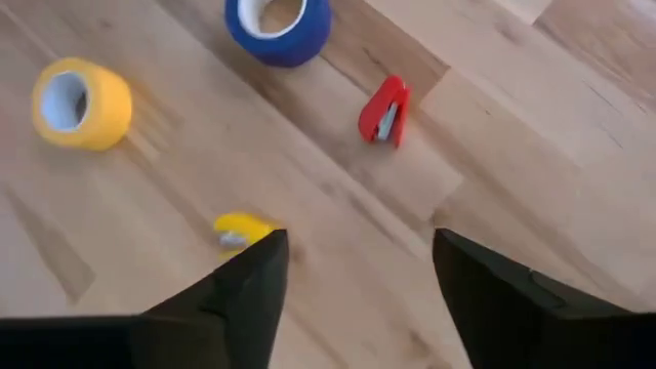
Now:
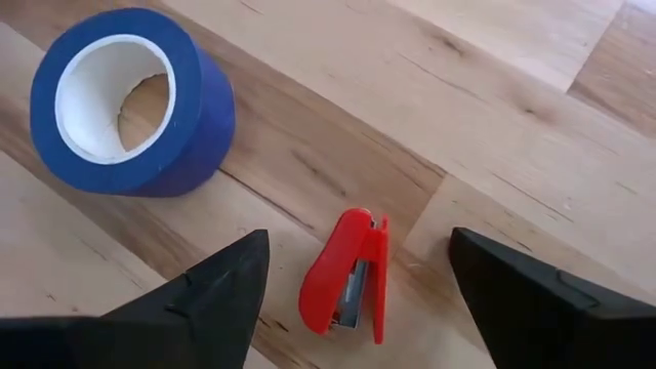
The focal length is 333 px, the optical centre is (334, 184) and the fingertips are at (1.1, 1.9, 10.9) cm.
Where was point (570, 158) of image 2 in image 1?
[523, 64]
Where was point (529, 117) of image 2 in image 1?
[503, 37]
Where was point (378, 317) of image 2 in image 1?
[398, 134]
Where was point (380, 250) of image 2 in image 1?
[405, 99]
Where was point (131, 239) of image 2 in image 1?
[263, 90]
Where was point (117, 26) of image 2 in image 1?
out of view
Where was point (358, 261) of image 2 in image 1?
[393, 103]
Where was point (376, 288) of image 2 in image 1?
[399, 121]
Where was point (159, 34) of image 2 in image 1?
out of view
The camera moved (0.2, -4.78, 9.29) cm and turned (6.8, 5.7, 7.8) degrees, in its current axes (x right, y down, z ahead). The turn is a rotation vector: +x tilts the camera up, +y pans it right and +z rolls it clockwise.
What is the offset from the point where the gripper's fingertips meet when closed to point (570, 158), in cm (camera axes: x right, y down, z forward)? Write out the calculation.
Same point in image 1: (523, 64)
Lens distortion: small
With the camera's turn undone = (523, 64) rotated by (-6.8, -5.7, -7.8) degrees = (462, 91)
Shift in x = 462 - 570 = -108 px
Pixels from centre = 462 - 334 = 128 px
Depth = (focal length * move right - pixels from centre * move ahead) / shift = (333 * 0.2 - 128 * 9.29) / (-108) = (66.6 - 1189.12) / (-108) = -1122.52 / (-108) = 10.4 cm
Right of the camera = (x - centre x) * depth / focal length = (570 - 334) * 10.4 / 333 = 7.4 cm
Down from the camera = (y - centre y) * depth / focal length = (158 - 184) * 10.4 / 333 = -0.8 cm
From the fingertips = (right, down, depth) - fingertips = (7.4, -0.8, 10.4) - (1.1, 1.9, 10.9) = (6.3, -2.7, -0.5) cm
Between the fingers? no
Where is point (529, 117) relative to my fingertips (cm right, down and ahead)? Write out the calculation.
Same point in image 1: (503, 37)
Lens distortion: small
With the camera's turn undone = (503, 37) rotated by (-6.8, -5.7, -7.8) degrees = (440, 69)
Shift in x = 440 - 529 = -89 px
Pixels from centre = 440 - 334 = 106 px
Depth = (focal length * move right - pixels from centre * move ahead) / shift = (333 * 0.2 - 106 * 9.29) / (-89) = (66.6 - 984.74) / (-89) = -918.14 / (-89) = 10.3 cm
Right of the camera = (x - centre x) * depth / focal length = (529 - 334) * 10.3 / 333 = 6.0 cm
Down from the camera = (y - centre y) * depth / focal length = (117 - 184) * 10.3 / 333 = -2.1 cm
From the fingertips = (right, down, depth) - fingertips = (6.0, -2.1, 10.3) - (1.1, 1.9, 10.9) = (4.9, -4.0, -0.6) cm
Between the fingers? no
